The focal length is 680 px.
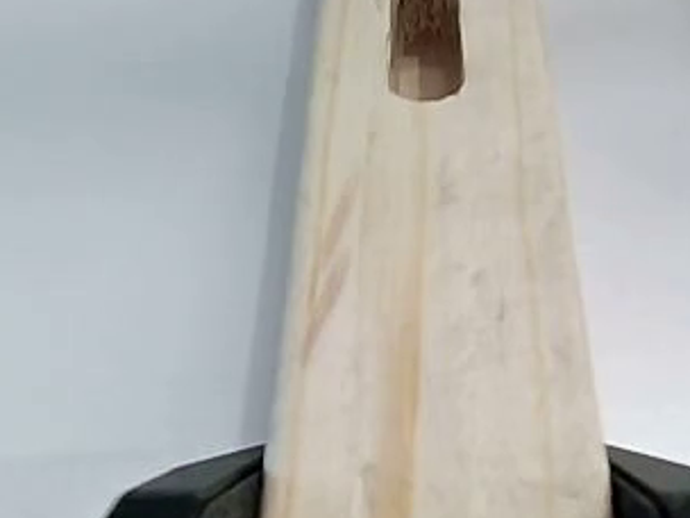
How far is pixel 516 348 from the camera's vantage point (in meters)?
0.088

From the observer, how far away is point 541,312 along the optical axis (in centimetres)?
9.2

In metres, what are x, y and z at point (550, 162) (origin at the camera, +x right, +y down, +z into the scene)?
(0.032, -0.015, 0.111)

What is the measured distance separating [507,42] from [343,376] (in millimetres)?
75

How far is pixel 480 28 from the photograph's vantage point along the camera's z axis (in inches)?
5.37

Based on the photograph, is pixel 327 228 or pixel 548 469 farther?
pixel 327 228

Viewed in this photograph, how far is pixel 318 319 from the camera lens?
0.095 m

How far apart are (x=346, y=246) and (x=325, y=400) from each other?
0.026 metres

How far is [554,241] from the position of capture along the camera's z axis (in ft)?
0.329

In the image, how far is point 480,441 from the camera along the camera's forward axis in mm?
79

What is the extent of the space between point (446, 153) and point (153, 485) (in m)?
0.068

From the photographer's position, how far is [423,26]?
148mm

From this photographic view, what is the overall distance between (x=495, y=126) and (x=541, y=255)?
0.092 feet

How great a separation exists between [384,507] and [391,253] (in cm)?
3.9

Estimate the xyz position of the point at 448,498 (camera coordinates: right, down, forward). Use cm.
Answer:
(1.2, 2.7, 7.5)

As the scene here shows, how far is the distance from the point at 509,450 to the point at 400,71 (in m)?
0.082

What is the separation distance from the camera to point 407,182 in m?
0.111

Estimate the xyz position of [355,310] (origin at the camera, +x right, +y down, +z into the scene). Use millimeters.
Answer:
(1, 7, 95)

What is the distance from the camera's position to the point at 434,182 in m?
0.111
